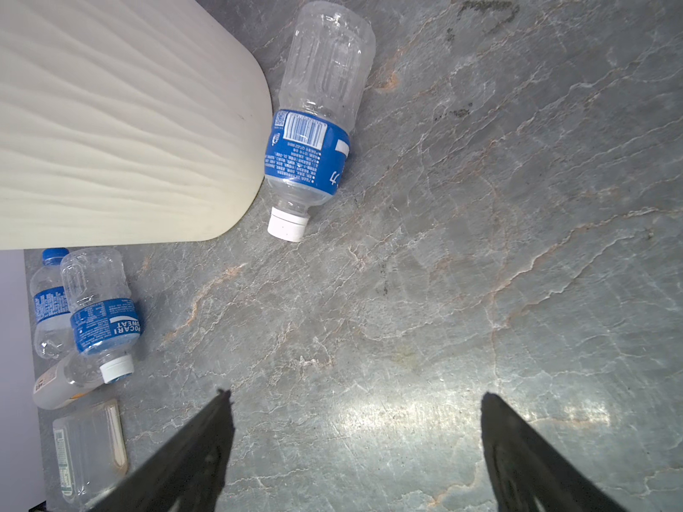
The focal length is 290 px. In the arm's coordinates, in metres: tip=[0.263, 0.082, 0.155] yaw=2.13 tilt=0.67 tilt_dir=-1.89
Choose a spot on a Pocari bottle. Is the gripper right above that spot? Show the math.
Pocari bottle: pixel (330, 61)
Where the gripper would land: (436, 321)
Gap right in the picture: about -0.061 m
Gap up in the picture: about 0.176 m
Picture right, in the arm's axes = (cos(yaw), sin(yaw)) = (cos(2.13), sin(2.13)) = (-0.531, 0.848)
Picture up, in the arm's axes = (-sin(yaw), cos(yaw)) = (-0.848, -0.531)
Move = gap right * picture right + gap up * picture up = -0.061 * (-0.531, 0.848) + 0.176 * (-0.848, -0.531) = (-0.117, -0.145) m
Target = tip + move = (0.263, 0.082) + (-0.117, -0.145) = (0.146, -0.063) m
Length of the move = sqrt((-0.117)^2 + (-0.145)^2) = 0.186 m
Lined up (within 0.02 m)? 0.186 >= 0.02, so no
